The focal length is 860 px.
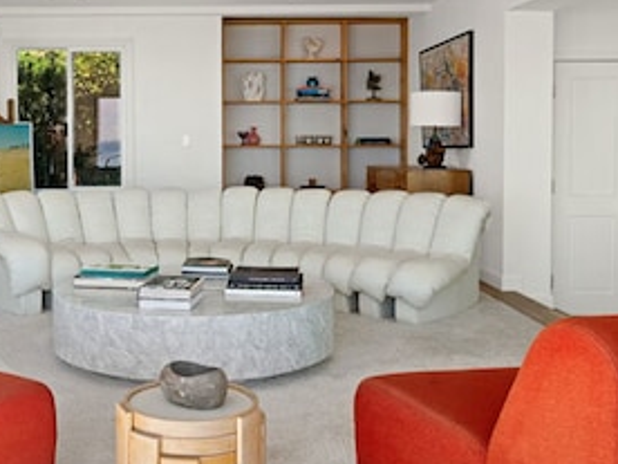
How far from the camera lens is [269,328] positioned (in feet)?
13.2

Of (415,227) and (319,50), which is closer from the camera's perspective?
(415,227)

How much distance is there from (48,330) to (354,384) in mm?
1949

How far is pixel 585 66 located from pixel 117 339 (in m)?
4.65

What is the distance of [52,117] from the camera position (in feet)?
28.6

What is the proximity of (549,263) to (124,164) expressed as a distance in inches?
170

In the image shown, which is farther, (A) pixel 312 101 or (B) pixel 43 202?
(A) pixel 312 101

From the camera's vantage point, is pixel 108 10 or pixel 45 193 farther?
pixel 108 10

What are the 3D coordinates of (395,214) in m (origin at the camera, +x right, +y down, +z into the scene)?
(0.58, -0.13, 6.18)

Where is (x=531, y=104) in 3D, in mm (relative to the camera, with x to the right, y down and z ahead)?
(1666, -984, 6810)

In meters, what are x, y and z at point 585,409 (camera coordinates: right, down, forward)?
(0.63, 0.41, 2.17)

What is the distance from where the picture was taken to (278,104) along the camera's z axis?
940 centimetres

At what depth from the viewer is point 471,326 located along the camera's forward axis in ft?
18.2

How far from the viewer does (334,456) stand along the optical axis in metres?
3.26

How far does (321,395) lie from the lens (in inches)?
156

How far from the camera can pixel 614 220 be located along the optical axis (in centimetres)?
714

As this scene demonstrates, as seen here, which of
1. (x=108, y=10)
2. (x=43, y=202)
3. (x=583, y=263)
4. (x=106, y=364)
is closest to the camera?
(x=106, y=364)

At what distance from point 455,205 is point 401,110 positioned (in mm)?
3815

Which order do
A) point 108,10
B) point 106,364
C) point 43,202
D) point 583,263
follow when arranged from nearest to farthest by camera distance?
point 106,364, point 43,202, point 583,263, point 108,10

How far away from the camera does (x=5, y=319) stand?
526 centimetres

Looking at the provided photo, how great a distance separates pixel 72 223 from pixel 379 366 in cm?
264

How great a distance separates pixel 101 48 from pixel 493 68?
4.01m

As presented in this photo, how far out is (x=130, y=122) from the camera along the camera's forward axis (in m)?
8.81
